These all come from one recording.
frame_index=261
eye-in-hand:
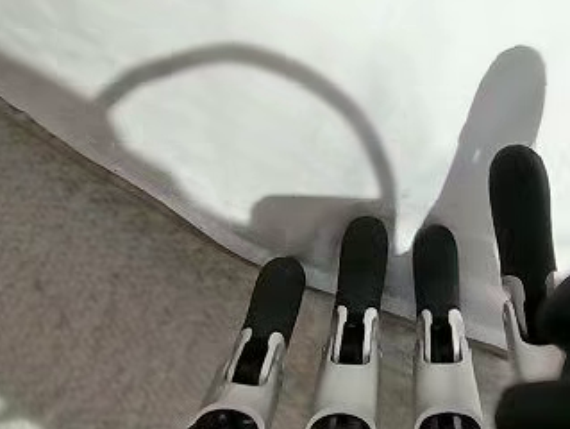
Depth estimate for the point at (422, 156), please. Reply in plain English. The point at (422, 156) lies at roughly 163 mm from the camera.
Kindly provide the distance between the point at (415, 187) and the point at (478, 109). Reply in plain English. As the crow flies, the point at (415, 187) to the point at (478, 109) is 31 mm.
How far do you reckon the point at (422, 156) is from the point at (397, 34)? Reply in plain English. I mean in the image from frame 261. Straight-line distance, the point at (422, 156) to the point at (397, 34): 39 mm.
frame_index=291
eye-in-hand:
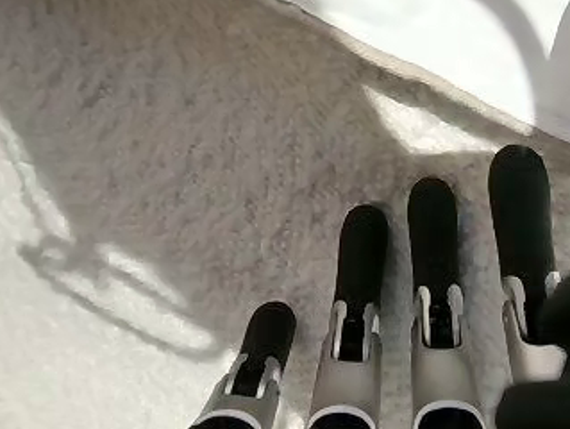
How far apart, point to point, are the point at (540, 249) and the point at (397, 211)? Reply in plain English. A string stretched from the point at (540, 249) to the point at (397, 211) would measure 49 mm.
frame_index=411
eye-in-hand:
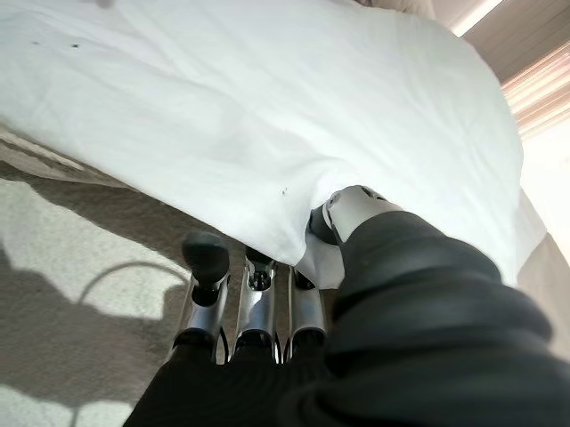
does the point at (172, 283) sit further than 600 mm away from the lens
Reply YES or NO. NO
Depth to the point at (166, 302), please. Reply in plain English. The point at (166, 302) lies at roughly 234 mm from the camera.
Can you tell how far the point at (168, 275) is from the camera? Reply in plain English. The z-distance from the camera to the point at (168, 275) is 242 mm.
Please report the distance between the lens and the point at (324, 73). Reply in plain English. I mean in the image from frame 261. The depth at the point at (324, 73) is 166 mm.
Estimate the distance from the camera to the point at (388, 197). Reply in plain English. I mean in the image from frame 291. The distance from the camera to the point at (388, 197) comes out to 154 mm.
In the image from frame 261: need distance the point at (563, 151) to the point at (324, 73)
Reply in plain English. A straight line from the point at (563, 151) to the point at (324, 73) would be 79 mm long.
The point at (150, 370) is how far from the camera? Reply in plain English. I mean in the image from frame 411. By my estimate, the point at (150, 370) is 216 mm from the camera.
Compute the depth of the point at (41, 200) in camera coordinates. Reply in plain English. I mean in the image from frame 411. In camera coordinates, the point at (41, 200) has a depth of 228 mm.
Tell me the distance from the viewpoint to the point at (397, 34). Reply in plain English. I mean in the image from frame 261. Relative to the camera, the point at (397, 34) sits at a depth of 163 mm.
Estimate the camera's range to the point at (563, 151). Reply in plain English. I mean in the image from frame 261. Seen from the camera, the point at (563, 151) lies at a depth of 158 mm.
